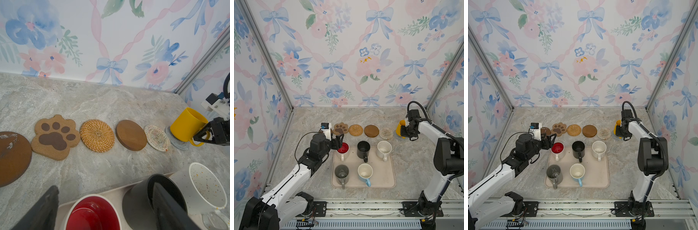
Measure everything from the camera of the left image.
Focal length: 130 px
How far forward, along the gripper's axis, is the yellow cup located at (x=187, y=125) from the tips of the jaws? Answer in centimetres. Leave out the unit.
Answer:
31.2
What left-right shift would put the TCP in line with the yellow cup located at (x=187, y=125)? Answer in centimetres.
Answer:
28.7 right
